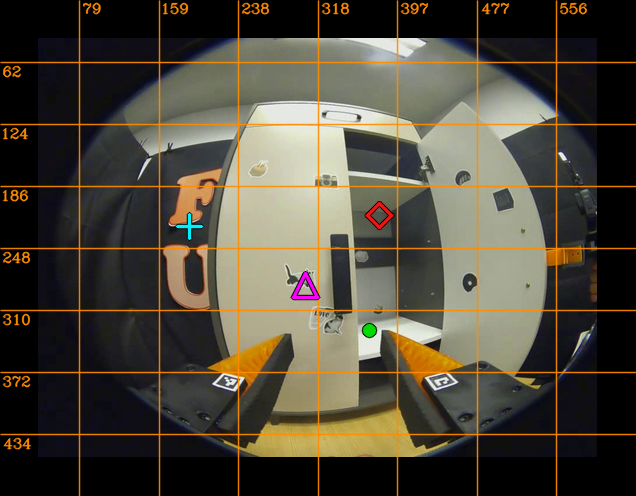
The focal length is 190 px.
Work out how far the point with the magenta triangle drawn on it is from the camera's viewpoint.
313 mm

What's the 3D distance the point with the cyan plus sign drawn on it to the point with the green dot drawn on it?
824 mm

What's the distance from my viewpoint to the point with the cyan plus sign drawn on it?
667 mm

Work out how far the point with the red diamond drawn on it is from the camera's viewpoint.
667 mm

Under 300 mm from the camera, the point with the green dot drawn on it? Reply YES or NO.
NO

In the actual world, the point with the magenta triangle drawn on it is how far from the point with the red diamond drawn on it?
483 mm

